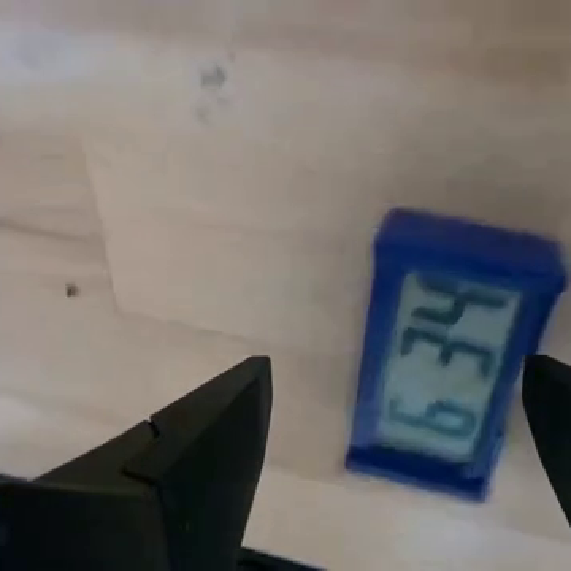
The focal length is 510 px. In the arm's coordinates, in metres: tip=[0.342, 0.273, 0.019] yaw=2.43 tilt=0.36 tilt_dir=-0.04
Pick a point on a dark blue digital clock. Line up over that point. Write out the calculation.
Dark blue digital clock: pixel (459, 352)
Going straight down, the gripper lands at: (395, 374)
Gap right in the picture ≈ 0.013 m
Gap up in the picture ≈ 0.010 m
Picture right, in the arm's axes = (cos(yaw), sin(yaw)) = (cos(2.43), sin(2.43)) = (-0.757, 0.653)
Picture up, in the arm's axes = (-sin(yaw), cos(yaw)) = (-0.653, -0.757)
Move = gap right × picture right + gap up × picture up = 0.013 × (-0.757, 0.653) + 0.010 × (-0.653, -0.757) = (-0.016, 0.001) m
New position = tip + move = (0.342, 0.273) + (-0.016, 0.001) = (0.326, 0.274) m
Length of the move = √((-0.016)² + 0.001²) = 0.016 m
Lined up to begin with (within 0.02 m)? 0.016 < 0.02, so yes
